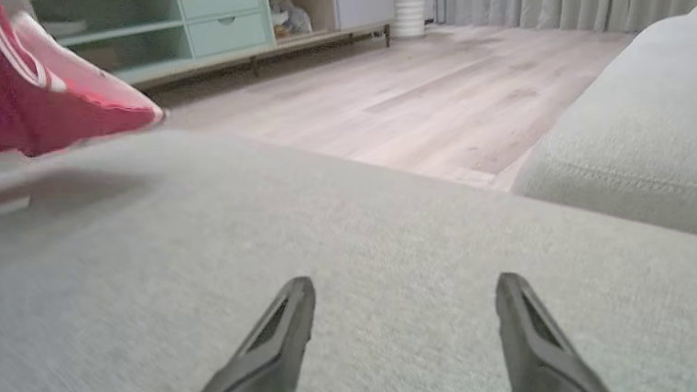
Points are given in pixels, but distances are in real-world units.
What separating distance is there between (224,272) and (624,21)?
142.71 inches

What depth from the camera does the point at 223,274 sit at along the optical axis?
0.757ft

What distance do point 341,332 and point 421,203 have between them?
0.134m

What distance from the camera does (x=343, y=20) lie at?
2730mm

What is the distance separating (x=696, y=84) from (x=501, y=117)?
1.140 meters

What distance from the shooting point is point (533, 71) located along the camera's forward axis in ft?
7.266

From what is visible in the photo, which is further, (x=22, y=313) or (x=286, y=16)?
(x=286, y=16)

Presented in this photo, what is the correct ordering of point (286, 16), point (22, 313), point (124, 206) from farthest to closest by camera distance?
point (286, 16)
point (124, 206)
point (22, 313)

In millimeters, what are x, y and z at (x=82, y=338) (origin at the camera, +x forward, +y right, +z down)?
(200, -114, 62)

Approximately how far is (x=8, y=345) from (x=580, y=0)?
147.37 inches

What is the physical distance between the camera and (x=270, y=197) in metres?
0.317

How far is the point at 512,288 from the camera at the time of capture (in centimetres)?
9.5

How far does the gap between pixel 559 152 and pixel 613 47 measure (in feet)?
8.688

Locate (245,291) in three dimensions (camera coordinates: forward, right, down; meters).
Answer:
(0.214, -0.048, 0.045)

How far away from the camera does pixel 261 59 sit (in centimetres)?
286.5

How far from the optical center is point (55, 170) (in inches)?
16.31

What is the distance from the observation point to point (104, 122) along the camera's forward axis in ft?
1.119

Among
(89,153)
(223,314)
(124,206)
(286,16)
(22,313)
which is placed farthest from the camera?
(286,16)

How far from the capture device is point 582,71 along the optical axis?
7.024 feet

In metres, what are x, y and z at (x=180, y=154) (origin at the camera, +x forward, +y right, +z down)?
(0.427, -0.148, -0.035)

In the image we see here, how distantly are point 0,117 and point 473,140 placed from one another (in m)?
1.305

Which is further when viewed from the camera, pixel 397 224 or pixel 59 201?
pixel 59 201

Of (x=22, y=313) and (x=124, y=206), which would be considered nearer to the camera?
(x=22, y=313)
